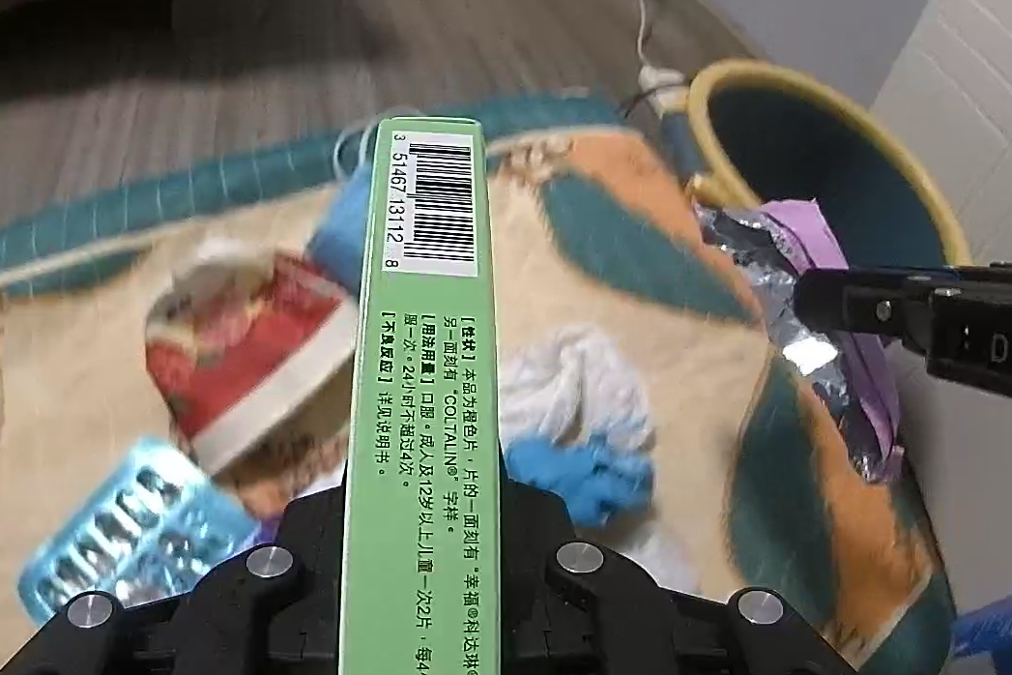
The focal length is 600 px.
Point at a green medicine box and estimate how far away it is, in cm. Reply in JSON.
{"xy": [427, 435], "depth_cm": 7.7}
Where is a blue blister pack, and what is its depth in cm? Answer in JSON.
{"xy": [136, 542], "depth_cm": 19.6}
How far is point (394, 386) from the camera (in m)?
0.080
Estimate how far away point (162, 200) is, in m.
0.291
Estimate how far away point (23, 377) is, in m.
0.237
